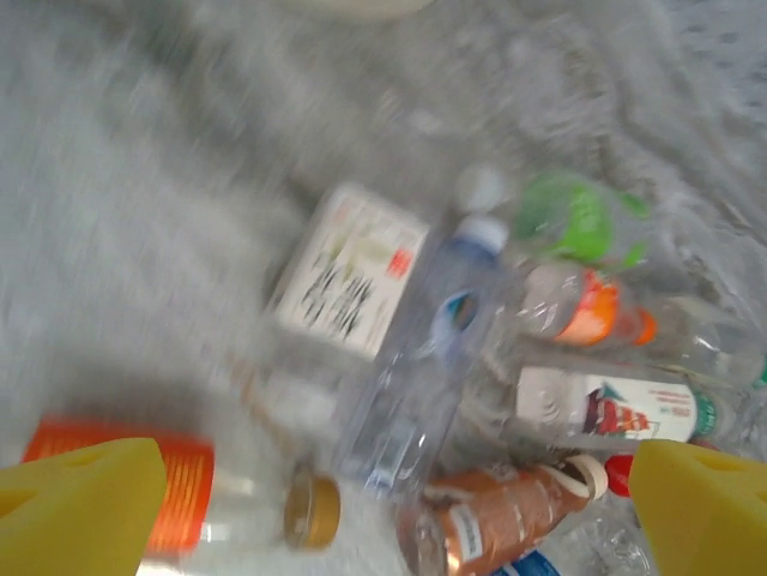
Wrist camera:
| forward reach from fingertips to the red label at column 187, row 456 (cm) | 9 |
| tool tip to the green label at column 707, row 411 (cm) | 38 |
| lateral move to align with the red label at column 187, row 456 (cm) | 10 left |
